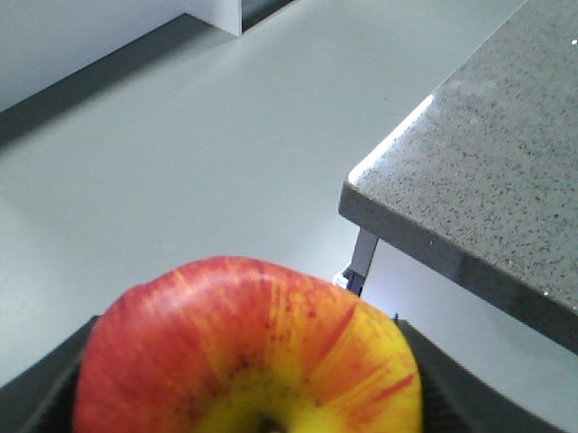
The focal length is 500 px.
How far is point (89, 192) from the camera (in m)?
1.54
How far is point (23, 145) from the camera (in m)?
1.68
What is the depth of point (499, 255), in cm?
36.0
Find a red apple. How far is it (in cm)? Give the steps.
Position in the image: (236, 371)
Opposite edges: (80, 372), (418, 372)
Size in pixels = 418 - 80 = 338 px
True size: about 5.8 cm
Distance from the camera = focal length * true size / size in pixels = 500 * 5.8 / 338 = 8.6 cm
